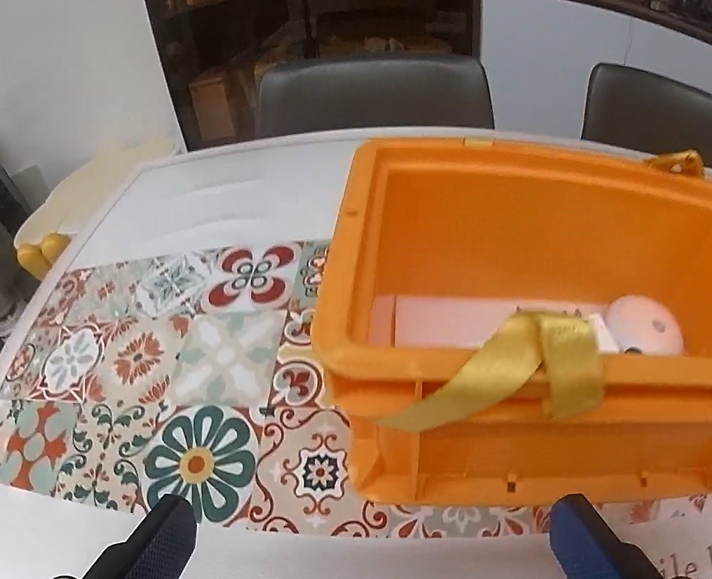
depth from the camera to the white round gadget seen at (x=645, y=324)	0.27 meters
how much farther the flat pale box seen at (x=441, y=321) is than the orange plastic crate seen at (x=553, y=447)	0.14 meters
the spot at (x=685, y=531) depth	0.19 meters
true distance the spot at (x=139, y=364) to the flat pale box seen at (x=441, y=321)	0.27 meters
